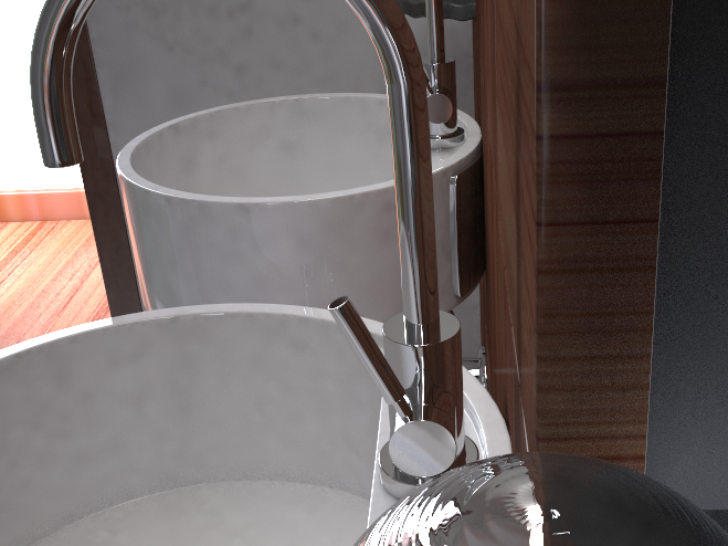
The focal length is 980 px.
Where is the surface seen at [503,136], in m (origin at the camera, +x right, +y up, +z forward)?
(0.08, 0.08, 0.54)

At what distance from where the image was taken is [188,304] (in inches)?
41.0

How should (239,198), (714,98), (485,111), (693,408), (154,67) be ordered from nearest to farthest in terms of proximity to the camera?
(714,98), (693,408), (485,111), (239,198), (154,67)

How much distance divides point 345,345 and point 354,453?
0.31 feet

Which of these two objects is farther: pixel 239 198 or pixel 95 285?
pixel 95 285

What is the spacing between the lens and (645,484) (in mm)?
191

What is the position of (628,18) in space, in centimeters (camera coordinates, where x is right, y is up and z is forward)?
(8, 8, 29)

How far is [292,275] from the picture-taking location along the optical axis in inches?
38.8

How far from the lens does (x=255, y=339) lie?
0.75 m

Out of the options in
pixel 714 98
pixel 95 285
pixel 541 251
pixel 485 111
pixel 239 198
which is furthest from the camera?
pixel 95 285

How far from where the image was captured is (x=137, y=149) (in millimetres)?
1157

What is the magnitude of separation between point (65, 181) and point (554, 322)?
10.8 feet

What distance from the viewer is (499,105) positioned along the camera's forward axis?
57cm

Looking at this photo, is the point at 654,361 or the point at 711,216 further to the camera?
the point at 654,361

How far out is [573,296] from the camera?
326mm

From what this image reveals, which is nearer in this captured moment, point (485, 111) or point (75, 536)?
point (75, 536)

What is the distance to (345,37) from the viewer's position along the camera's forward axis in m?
1.55

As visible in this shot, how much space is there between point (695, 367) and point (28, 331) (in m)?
2.57

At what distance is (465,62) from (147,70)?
20.1 inches

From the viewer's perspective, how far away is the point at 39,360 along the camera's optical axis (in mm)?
718

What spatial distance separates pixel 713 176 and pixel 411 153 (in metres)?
0.18

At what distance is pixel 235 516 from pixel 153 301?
39 centimetres

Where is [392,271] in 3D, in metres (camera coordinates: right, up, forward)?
(0.03, 0.00, 1.01)
